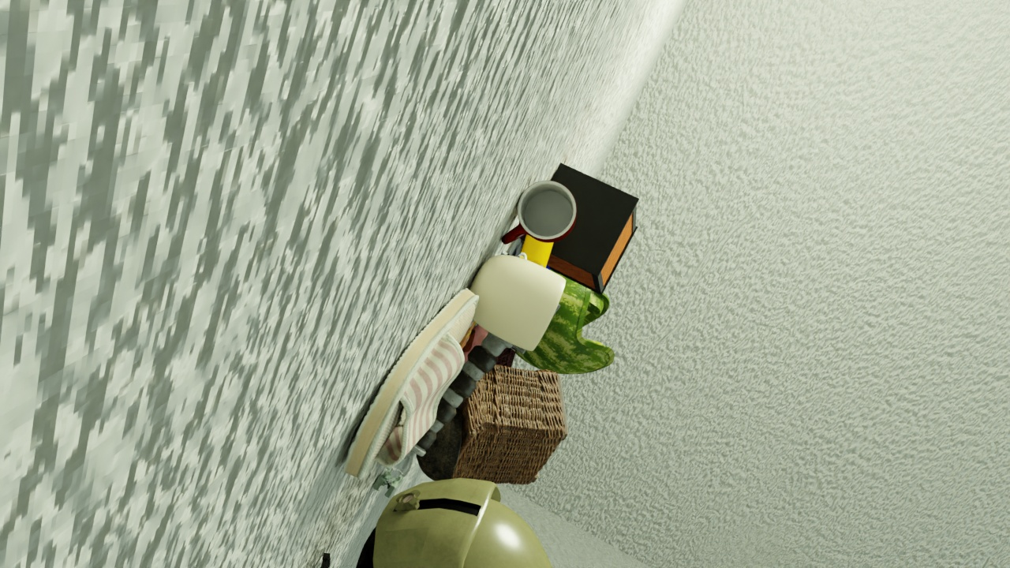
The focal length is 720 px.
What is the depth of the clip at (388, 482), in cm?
99.4
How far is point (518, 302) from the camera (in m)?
0.827
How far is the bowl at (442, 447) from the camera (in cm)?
116.0
